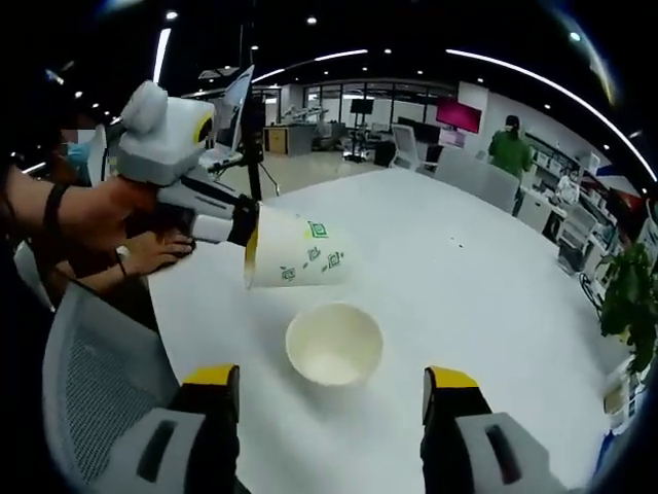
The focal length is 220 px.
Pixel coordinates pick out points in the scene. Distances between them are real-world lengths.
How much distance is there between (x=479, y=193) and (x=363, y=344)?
3.460 ft

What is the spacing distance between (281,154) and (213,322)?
487.6 centimetres

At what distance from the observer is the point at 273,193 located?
2582mm

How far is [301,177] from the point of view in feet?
10.153

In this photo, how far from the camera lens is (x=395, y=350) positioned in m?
0.259

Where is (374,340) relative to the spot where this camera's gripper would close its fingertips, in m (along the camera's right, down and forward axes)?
(0.025, 0.007, 0.039)

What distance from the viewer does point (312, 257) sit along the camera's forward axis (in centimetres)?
17.4

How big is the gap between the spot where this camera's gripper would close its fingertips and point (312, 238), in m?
0.093

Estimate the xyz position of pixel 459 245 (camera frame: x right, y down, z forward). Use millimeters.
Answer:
(323, -46, 473)

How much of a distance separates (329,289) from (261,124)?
6264mm

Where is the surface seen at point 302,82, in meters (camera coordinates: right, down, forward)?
(-0.792, -5.225, 4.577)

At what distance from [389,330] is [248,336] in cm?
19.3

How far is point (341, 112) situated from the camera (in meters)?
4.692

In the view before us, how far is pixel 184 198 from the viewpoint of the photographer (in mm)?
129

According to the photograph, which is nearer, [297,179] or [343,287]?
[343,287]

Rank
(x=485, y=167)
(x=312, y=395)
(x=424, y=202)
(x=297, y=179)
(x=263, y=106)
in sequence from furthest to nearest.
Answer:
(x=263, y=106) > (x=297, y=179) > (x=485, y=167) > (x=424, y=202) > (x=312, y=395)

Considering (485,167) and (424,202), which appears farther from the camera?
(485,167)

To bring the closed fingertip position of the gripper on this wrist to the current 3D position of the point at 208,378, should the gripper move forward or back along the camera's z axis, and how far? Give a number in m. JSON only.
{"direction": "back", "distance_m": 0.047}

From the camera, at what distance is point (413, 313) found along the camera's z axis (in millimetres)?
308

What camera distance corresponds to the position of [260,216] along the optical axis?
0.510 feet

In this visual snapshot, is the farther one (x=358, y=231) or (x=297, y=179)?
(x=297, y=179)

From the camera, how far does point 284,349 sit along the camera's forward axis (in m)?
0.255

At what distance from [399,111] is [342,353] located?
5.802 m

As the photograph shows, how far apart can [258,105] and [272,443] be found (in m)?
6.590

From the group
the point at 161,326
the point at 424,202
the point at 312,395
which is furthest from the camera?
the point at 424,202

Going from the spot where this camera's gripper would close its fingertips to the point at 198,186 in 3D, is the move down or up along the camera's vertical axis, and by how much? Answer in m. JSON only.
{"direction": "up", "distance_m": 0.129}

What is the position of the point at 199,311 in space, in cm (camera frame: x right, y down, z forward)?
(-20.2, 7.4, 28.7)
